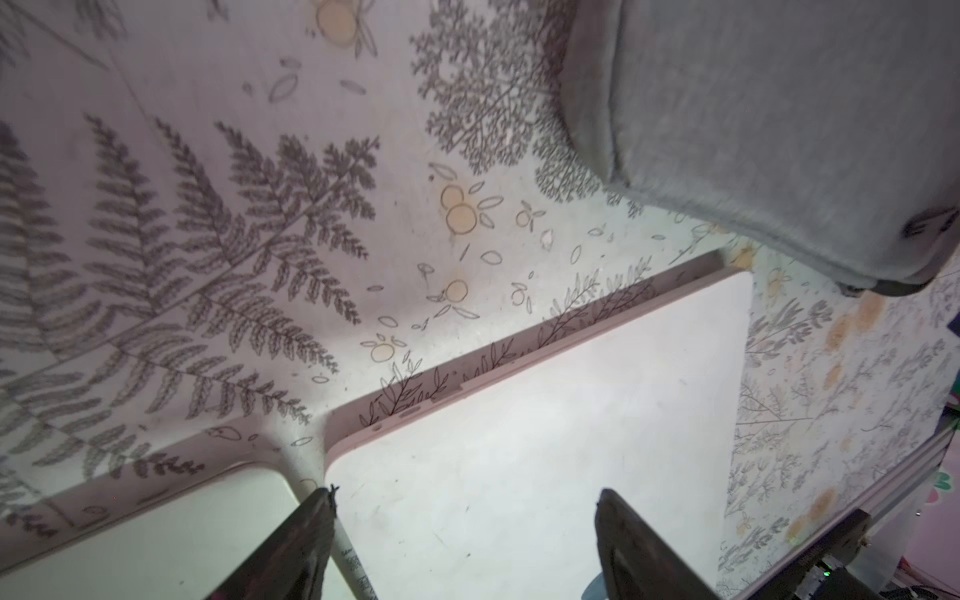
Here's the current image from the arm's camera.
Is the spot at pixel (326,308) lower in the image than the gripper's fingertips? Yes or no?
No.
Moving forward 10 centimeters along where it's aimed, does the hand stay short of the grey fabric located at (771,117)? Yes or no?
No.
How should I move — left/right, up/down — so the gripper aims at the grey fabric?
10.0 centimeters to the right, then 9.0 centimeters up.
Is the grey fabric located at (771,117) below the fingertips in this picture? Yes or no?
No.
